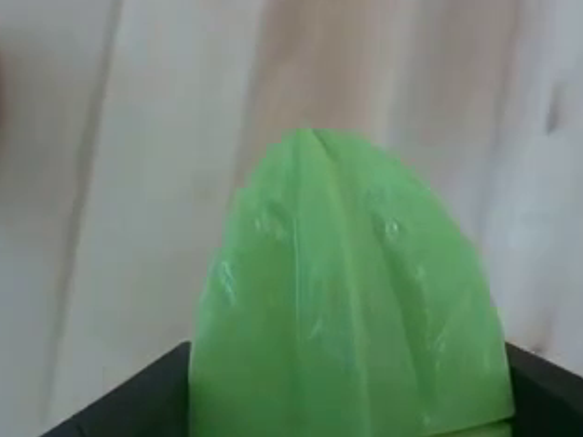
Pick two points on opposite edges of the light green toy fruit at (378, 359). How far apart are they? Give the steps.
Physical size ≈ 4.7 cm
Opposite edges: (192, 359), (505, 359)
Size in the image = 505 - 192 = 313 px
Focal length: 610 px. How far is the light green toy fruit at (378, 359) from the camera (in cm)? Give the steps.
Depth = focal length * physical size / size in the image = 610 * 4.7 / 313 = 9.2 cm
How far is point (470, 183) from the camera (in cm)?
18.5
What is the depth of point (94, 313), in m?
0.19
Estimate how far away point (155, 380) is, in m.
0.09
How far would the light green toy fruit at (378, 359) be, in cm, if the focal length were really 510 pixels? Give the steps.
Depth = focal length * physical size / size in the image = 510 * 4.7 / 313 = 7.7 cm
